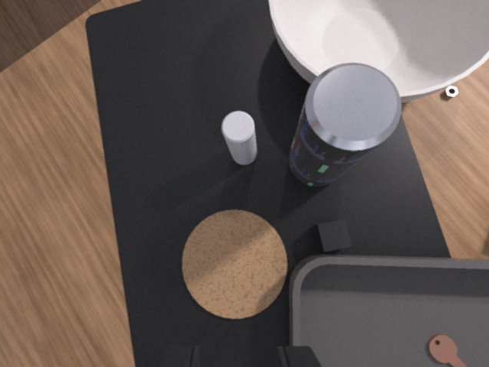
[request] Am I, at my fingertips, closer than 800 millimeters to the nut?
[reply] Yes
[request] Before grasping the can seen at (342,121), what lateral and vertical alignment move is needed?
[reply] 61 millimeters to the right, 74 millimeters up
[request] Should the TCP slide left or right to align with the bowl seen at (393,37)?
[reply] Right
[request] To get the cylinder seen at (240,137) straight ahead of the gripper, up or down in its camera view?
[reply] Up
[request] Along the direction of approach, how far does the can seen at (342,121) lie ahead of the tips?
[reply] ~91 millimeters
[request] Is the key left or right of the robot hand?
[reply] Right
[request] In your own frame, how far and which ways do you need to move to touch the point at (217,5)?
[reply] 14 millimeters to the left, 218 millimeters up, 283 millimeters forward
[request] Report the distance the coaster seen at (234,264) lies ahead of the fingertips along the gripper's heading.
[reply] ~199 millimeters
